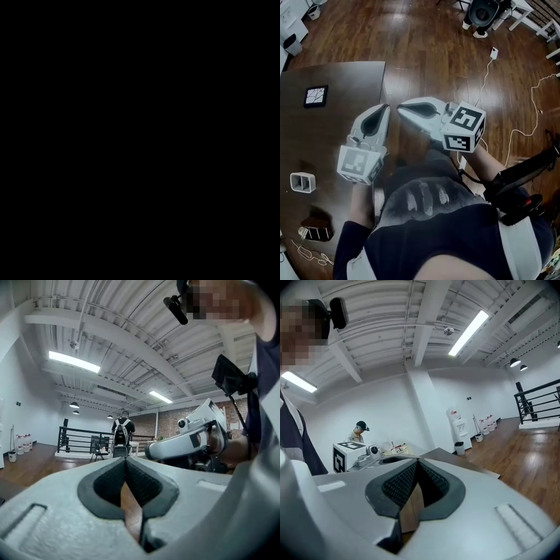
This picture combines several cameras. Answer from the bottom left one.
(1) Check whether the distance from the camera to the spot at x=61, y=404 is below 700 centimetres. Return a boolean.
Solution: True
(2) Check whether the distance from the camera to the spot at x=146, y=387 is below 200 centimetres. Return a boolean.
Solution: False
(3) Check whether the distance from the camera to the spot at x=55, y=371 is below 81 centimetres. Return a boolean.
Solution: False
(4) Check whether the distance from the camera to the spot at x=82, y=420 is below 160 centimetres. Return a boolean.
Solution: False
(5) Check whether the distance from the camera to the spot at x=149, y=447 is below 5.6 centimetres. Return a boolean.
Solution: False
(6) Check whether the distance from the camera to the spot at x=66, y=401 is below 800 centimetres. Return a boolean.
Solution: True
